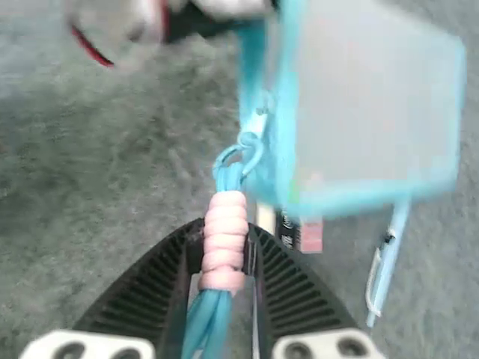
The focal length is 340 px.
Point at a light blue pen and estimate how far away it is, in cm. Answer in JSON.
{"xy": [383, 265], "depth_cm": 26.8}
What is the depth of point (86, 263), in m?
0.221
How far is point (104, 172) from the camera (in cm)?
23.0
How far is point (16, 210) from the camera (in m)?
0.217
